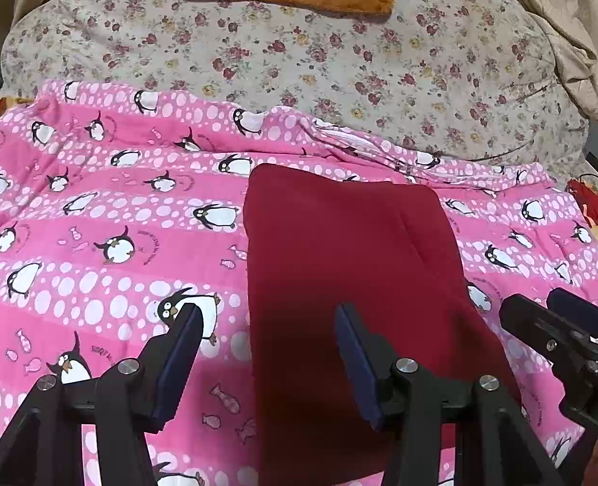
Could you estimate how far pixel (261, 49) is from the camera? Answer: That's 431 millimeters.
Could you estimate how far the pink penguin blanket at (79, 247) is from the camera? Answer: That's 246 millimeters.
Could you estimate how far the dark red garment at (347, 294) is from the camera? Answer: That's 184 millimeters.
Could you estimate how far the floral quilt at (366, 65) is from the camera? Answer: That's 470 millimeters.
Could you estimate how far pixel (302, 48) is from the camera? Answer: That's 443 millimeters.
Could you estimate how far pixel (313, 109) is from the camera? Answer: That's 453 millimeters.
